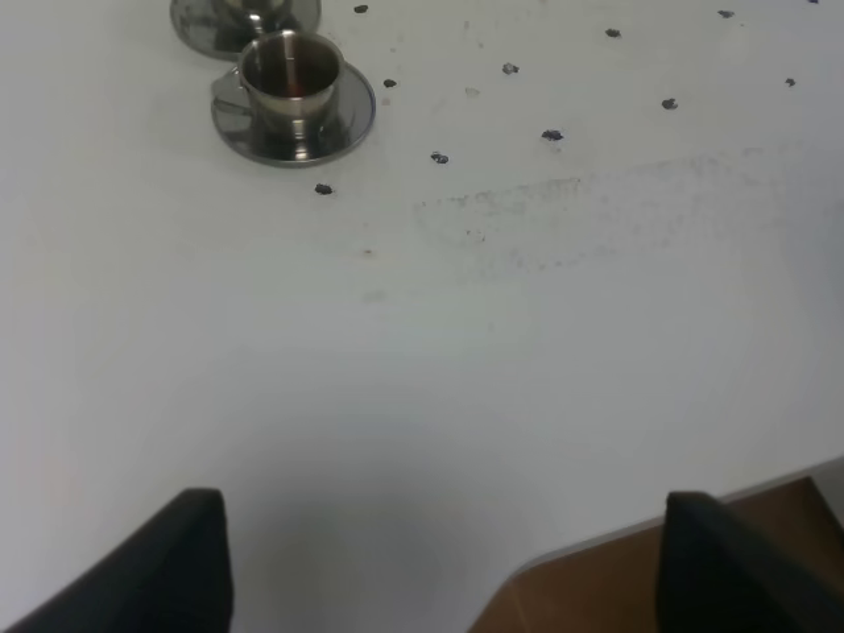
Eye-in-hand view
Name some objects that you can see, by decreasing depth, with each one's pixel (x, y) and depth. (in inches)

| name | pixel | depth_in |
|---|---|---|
| metal cup | [290, 79] | 18.3 |
| metal saucer | [231, 108] | 18.1 |

